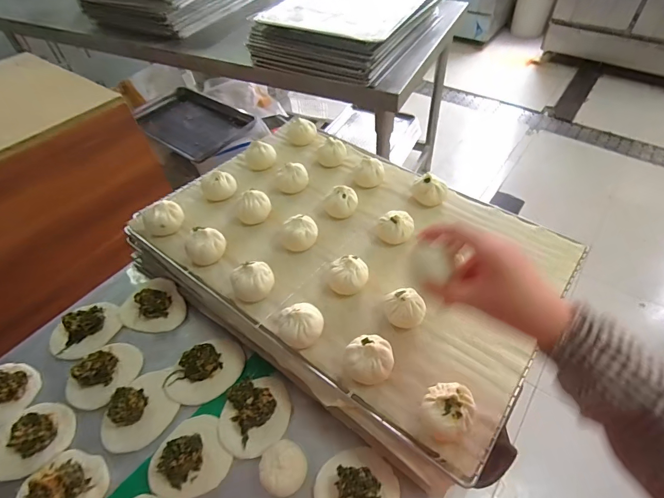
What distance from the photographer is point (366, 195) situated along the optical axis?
64.6 cm

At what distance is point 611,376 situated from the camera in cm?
25.4

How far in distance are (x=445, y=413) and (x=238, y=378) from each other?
284 mm

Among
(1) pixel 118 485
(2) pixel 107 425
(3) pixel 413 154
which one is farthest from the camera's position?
(3) pixel 413 154

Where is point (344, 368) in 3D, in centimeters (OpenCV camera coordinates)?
(1.6, 13.8, 42.3)

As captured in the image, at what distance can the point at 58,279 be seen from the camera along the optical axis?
1060 millimetres

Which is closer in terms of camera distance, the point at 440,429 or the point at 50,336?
the point at 440,429

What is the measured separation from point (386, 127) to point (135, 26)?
3.350 ft

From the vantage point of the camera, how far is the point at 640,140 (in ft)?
6.969

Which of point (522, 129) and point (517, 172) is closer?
point (517, 172)

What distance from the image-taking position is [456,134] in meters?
2.412

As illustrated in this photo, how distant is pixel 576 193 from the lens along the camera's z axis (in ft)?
6.091

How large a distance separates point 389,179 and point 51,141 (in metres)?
0.882

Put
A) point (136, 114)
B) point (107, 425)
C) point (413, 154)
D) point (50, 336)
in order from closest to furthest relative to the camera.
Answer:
1. point (107, 425)
2. point (50, 336)
3. point (413, 154)
4. point (136, 114)

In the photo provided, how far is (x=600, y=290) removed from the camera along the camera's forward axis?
1582 mm

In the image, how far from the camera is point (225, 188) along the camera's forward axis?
0.640 m

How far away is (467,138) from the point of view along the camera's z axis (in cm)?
240.4

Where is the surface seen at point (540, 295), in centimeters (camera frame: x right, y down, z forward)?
(17.4, 3.9, 29.8)

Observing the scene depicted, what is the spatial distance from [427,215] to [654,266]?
1616 millimetres

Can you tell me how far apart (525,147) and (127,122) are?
1.935 metres

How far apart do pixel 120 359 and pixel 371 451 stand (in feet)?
1.220

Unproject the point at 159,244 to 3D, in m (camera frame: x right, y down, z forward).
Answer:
(-0.264, -0.005, 0.591)

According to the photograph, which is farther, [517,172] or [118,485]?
[517,172]
